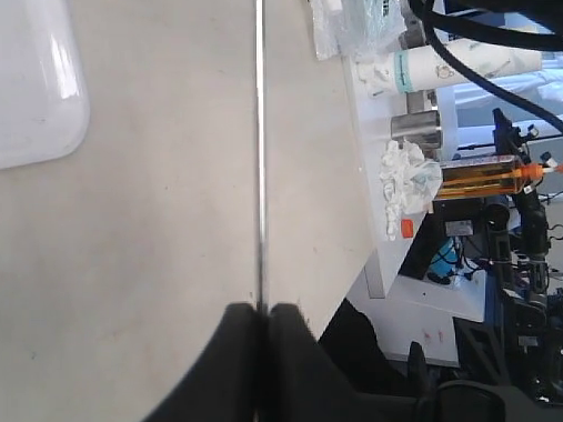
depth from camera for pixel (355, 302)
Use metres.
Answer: 1.254 metres
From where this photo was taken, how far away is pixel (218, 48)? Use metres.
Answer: 0.438 metres
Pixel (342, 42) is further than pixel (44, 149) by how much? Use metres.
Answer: 0.423 metres
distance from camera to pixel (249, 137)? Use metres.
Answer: 0.473 metres
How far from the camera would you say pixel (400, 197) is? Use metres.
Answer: 0.954 metres
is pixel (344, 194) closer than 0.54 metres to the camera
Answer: No
